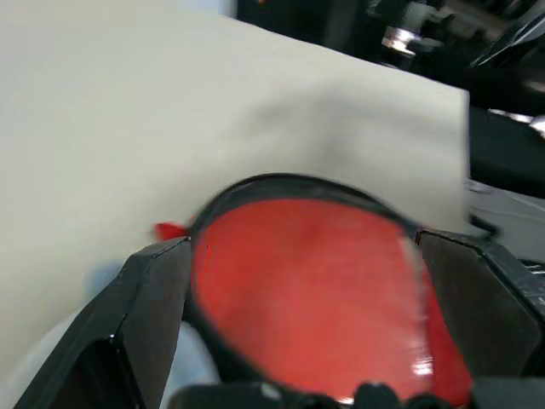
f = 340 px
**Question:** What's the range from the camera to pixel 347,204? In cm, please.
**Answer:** 27.1 cm.

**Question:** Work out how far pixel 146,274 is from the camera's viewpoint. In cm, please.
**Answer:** 7.1 cm.

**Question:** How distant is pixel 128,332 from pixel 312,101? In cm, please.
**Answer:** 42.3 cm.

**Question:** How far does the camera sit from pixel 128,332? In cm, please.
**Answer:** 6.1 cm.

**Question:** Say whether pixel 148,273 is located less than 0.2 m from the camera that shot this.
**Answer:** Yep.

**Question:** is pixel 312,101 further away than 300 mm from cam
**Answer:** Yep.

